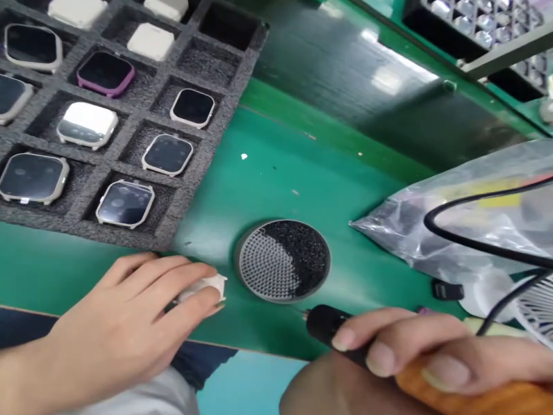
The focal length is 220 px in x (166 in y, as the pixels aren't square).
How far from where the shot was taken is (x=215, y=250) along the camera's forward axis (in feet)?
0.78

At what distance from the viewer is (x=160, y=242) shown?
0.550 feet

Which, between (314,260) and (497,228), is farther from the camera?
(497,228)

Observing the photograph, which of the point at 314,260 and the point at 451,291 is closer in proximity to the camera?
the point at 314,260

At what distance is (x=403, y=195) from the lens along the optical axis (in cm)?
35.0

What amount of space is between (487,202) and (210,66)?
39.1 centimetres

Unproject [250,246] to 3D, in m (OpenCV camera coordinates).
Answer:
(-0.030, 0.056, 0.246)

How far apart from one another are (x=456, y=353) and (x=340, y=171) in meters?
0.26

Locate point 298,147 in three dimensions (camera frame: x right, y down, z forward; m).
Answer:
(0.028, -0.109, 0.311)

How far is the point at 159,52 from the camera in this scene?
182 millimetres

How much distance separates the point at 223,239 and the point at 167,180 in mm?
109

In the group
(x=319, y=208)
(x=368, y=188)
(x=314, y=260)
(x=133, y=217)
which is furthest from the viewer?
(x=368, y=188)

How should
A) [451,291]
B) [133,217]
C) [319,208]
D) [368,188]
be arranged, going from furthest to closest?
[451,291] > [368,188] > [319,208] > [133,217]

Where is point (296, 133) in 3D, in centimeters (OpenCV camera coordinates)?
(2.5, -13.7, 31.5)

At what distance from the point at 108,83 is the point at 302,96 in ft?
0.86

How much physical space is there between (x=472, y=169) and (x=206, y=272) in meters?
0.33

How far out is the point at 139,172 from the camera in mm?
164

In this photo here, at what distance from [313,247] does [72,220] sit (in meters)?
0.24

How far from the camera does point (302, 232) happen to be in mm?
270

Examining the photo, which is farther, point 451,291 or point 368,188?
point 451,291

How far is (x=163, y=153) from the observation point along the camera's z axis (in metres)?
0.18

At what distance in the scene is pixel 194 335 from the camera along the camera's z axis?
0.782 feet

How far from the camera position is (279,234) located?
0.854 ft
